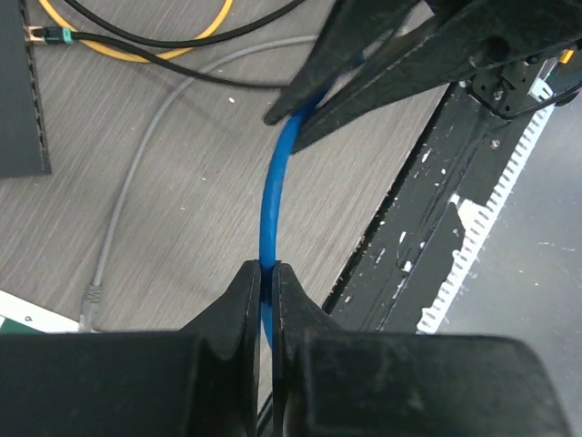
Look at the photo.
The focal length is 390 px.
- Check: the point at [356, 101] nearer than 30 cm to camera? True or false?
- True
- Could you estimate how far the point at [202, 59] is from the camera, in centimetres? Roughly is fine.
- 37 cm
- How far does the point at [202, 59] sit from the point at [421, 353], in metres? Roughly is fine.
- 0.38 m
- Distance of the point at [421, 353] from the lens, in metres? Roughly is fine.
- 0.03 m
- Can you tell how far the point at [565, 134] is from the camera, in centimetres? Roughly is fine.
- 50 cm
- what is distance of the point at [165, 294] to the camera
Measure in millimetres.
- 368 mm
